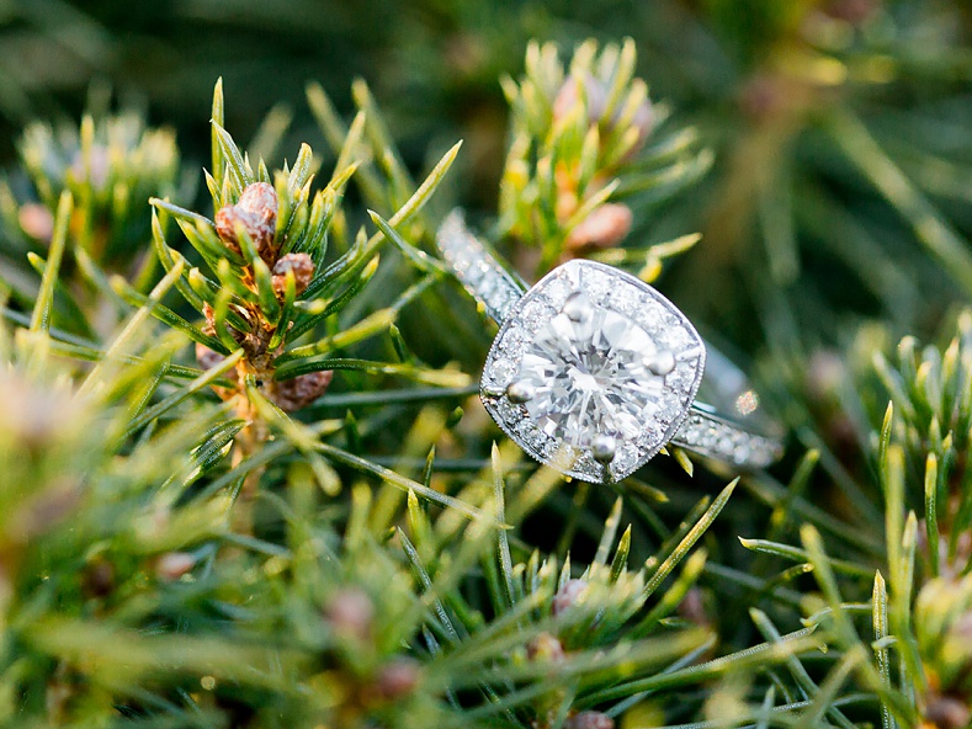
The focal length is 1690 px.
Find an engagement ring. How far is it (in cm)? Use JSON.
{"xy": [604, 370], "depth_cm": 8.2}
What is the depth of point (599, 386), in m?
0.081
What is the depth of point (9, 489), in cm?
6.1
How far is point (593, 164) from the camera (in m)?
0.084
